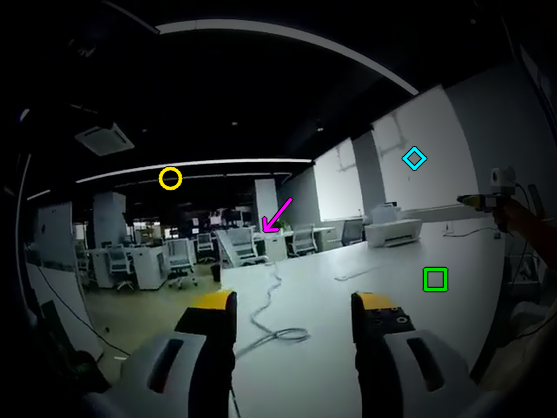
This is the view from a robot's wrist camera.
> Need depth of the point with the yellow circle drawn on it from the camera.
4.46 m
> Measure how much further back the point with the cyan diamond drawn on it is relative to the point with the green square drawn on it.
2.02 m
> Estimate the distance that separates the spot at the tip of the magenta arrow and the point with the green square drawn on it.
5.44 m
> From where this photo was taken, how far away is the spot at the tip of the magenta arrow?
5.70 m
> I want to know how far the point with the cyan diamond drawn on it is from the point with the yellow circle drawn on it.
5.94 m
